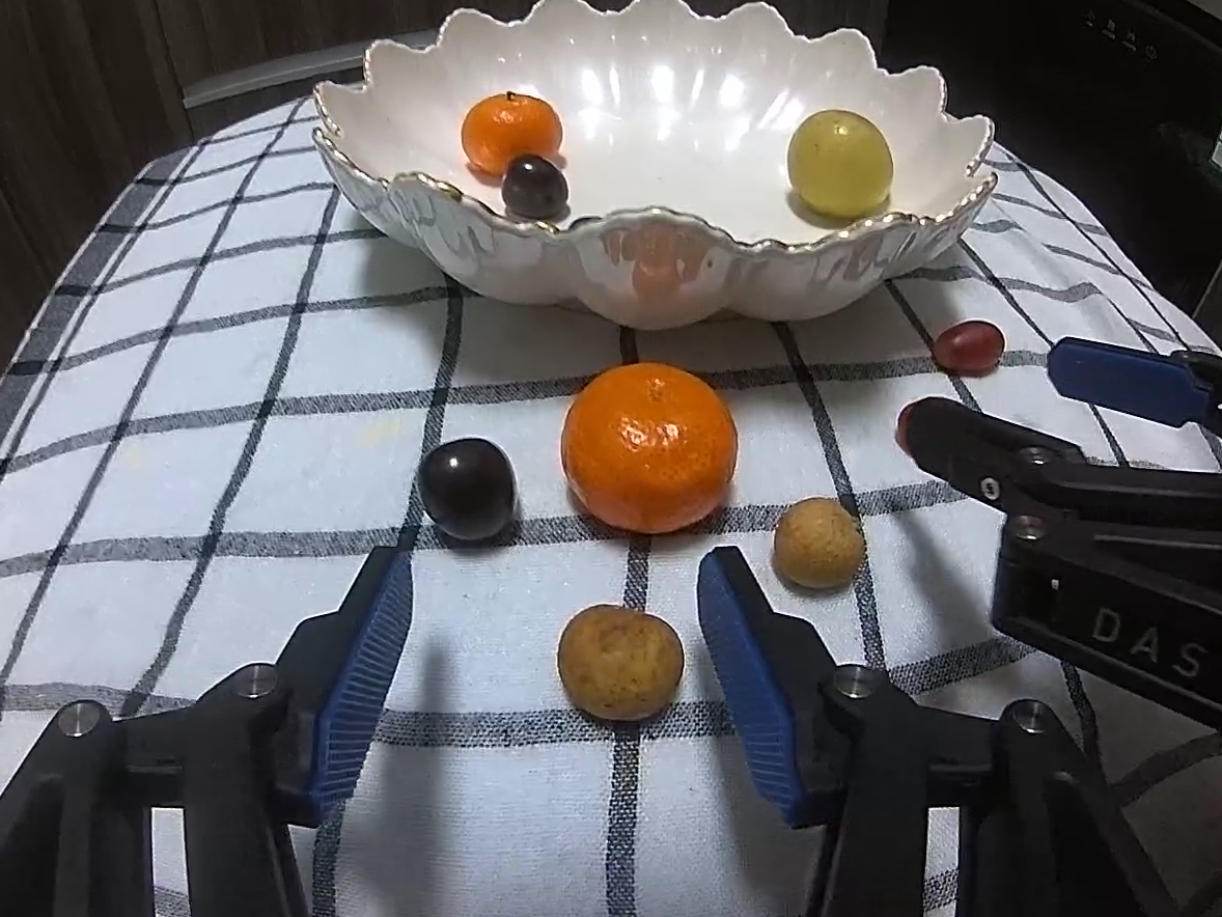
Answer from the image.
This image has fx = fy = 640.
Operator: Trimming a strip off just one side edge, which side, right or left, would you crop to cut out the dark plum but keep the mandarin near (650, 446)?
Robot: left
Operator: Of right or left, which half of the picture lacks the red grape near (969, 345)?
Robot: left
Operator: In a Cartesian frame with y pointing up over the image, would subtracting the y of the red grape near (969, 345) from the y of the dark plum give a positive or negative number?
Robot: negative
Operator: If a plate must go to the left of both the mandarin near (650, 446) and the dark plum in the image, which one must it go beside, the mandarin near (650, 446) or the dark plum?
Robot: the dark plum
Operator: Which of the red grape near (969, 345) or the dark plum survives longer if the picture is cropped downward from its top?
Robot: the dark plum
